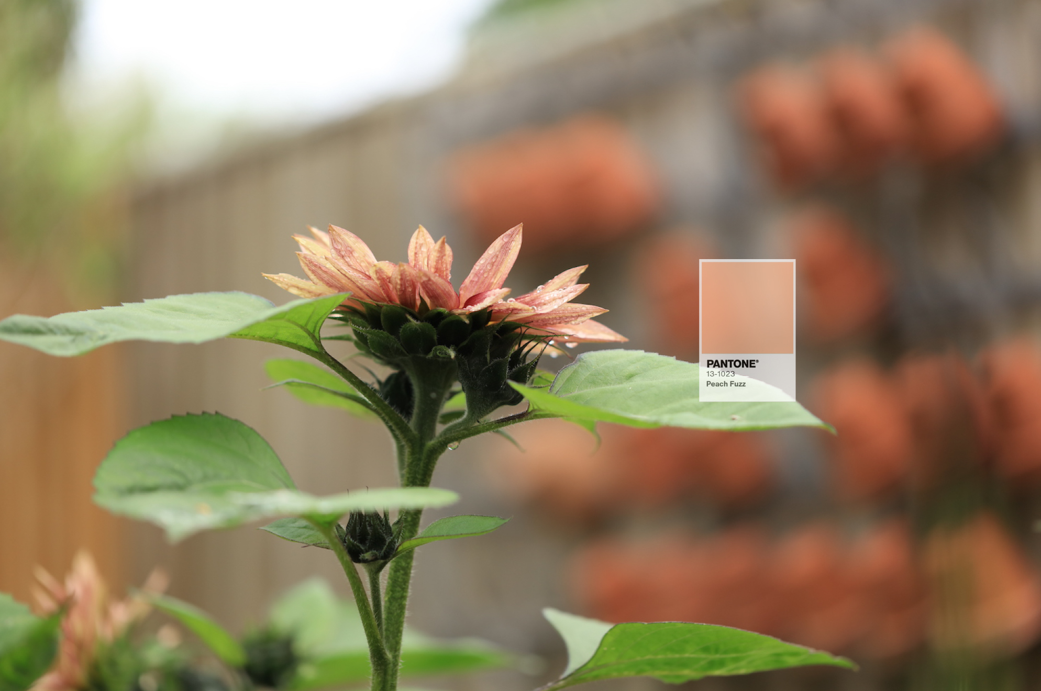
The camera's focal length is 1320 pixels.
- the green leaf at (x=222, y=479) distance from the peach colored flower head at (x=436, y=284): 88mm
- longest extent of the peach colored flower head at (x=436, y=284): 117mm
